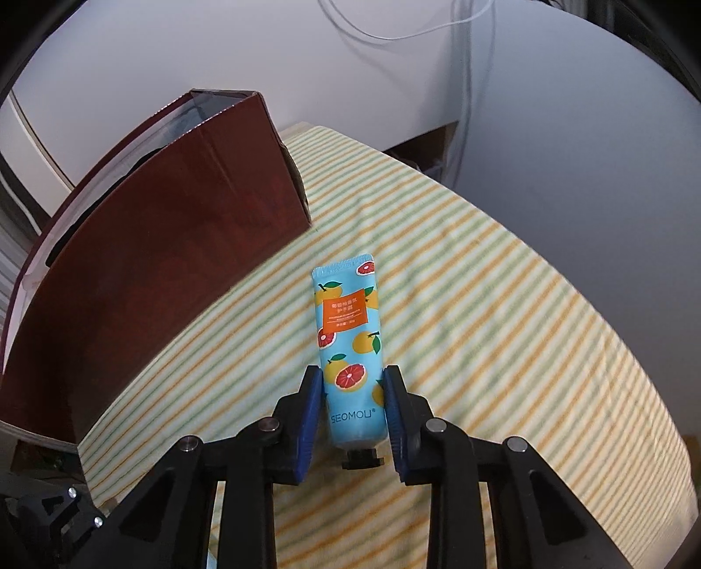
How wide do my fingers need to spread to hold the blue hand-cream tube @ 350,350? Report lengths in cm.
2.8cm
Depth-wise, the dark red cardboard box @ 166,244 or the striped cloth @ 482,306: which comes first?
The dark red cardboard box
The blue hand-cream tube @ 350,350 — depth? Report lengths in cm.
11.9cm
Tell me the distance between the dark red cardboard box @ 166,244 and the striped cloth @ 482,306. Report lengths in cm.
16.3cm
